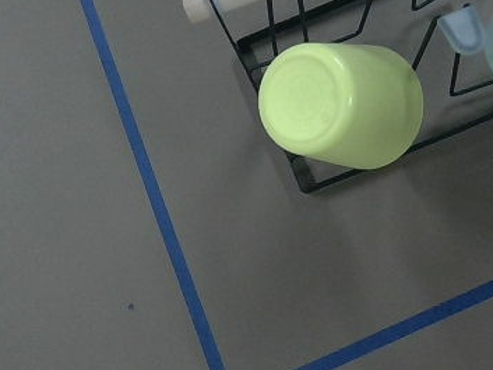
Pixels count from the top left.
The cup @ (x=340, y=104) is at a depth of 32.6 centimetres.
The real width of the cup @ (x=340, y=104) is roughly 6.6 centimetres.
